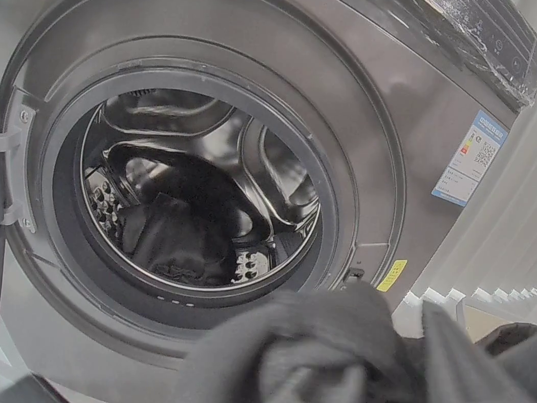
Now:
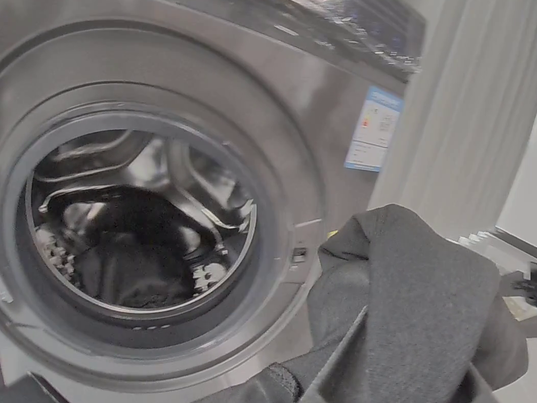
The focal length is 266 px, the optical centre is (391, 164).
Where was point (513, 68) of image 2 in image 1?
out of view
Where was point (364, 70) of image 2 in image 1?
[477, 91]
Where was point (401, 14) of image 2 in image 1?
[525, 38]
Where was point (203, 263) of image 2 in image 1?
[250, 250]
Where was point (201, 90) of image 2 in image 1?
[297, 72]
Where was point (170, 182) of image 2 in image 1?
[239, 163]
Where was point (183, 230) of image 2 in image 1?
[238, 213]
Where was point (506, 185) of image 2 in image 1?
out of view
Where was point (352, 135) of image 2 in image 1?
[448, 161]
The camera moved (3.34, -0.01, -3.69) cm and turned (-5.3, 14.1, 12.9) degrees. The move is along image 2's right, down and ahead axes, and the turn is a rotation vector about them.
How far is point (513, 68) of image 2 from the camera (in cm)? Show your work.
In image 1: out of view, so can't triangulate
Estimated depth ≈ 155.9 cm
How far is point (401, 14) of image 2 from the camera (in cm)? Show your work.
In image 1: (525, 38)
Lens distortion: too large to triangulate
Estimated depth ≈ 31.8 cm
